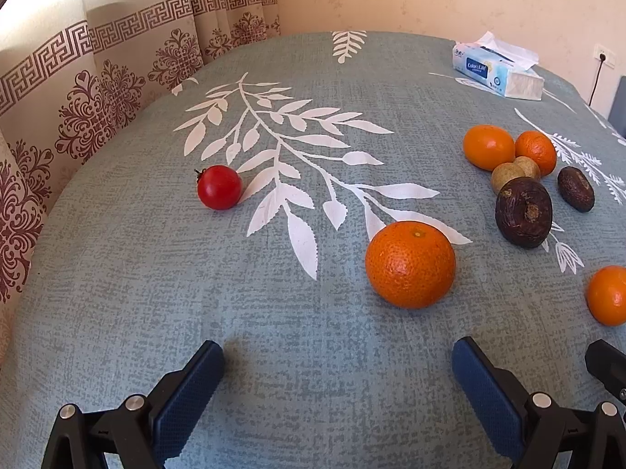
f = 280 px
In photo terms, if a rope tied to the tissue box located at (481, 64) is pulled rightwards, does the tissue box located at (481, 64) move away from the centre or toward the centre?
away from the centre
To centre the tissue box located at (481, 64) by extending the frame, which side should I extend, left or right?
right
If the red tomato located at (220, 184) were turned to face the orange located at (410, 258), would it be facing to the left or right in the photo?
right
If the orange located at (410, 258) were pulled directly toward the red tomato located at (220, 184), would it move to the right or left in the image?
left
Would a line sliding down from the top of the photo reach the orange located at (410, 258) before the red tomato located at (220, 184)?
no
